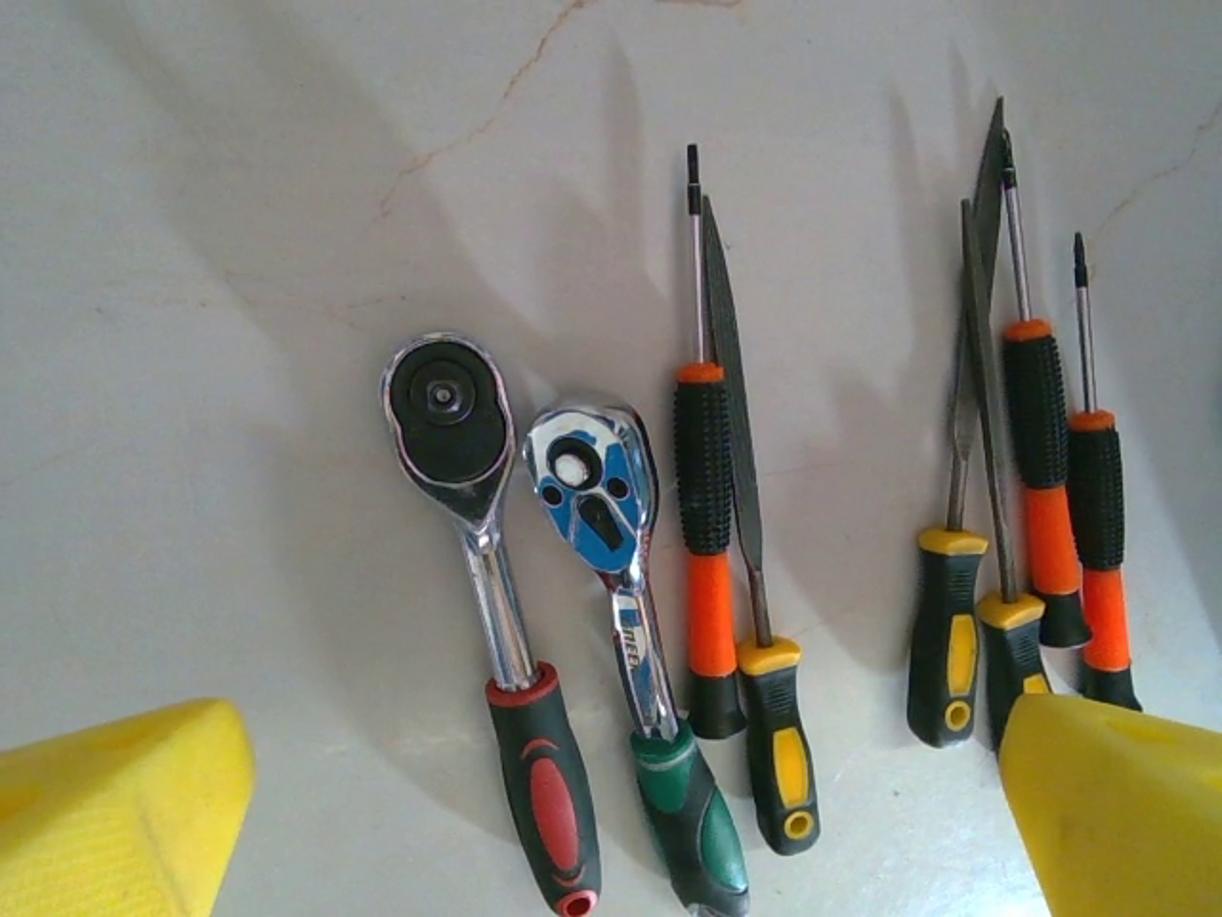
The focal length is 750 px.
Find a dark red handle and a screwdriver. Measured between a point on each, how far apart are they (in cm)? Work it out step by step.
Dark red handle: pixel (541, 755), depth ≈ 17.5 cm
Screwdriver: pixel (1096, 478), depth ≈ 21.1 cm
Gap in the image plane ≈ 16.6 cm
Depth gap = 21.1 − 17.5 = 3.6 cm
Straight-line distance = √(gap in the image plane² + depth gap²) = √(16.6² + 3.6²) = 17.0 cm
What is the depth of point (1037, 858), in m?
0.088
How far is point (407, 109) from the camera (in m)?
0.160
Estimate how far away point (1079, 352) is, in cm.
21.3
